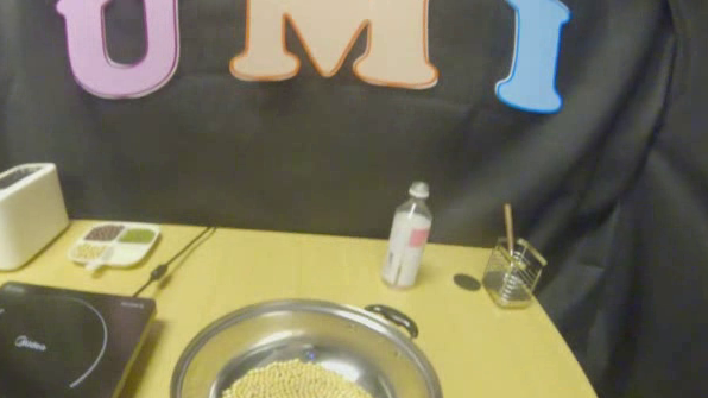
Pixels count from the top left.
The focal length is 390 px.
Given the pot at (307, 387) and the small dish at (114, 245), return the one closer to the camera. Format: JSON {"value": "pot"}
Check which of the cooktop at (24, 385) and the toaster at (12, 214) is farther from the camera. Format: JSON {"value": "toaster"}
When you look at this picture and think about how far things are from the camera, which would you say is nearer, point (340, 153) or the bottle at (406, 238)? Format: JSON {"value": "bottle at (406, 238)"}
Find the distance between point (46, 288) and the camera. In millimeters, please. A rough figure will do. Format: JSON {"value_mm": 391}
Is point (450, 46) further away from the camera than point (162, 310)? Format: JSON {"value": true}
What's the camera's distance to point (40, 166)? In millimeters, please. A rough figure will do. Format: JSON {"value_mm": 591}
